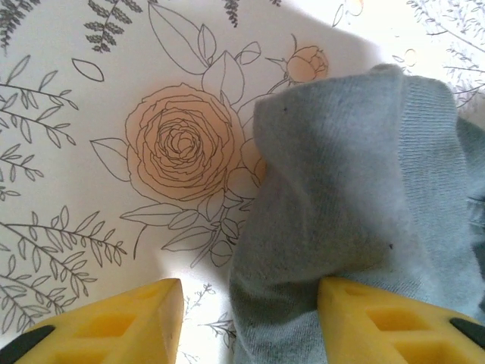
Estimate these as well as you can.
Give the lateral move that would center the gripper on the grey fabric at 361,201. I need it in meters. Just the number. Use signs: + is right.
0.032
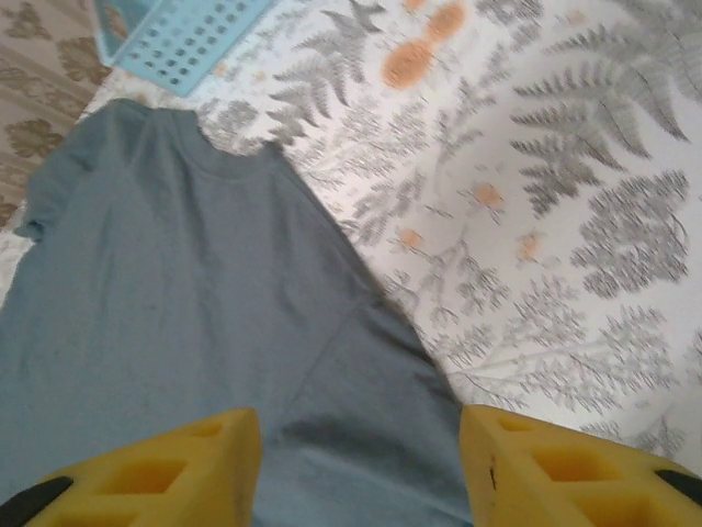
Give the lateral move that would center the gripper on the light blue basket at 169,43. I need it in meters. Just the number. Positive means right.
-0.177
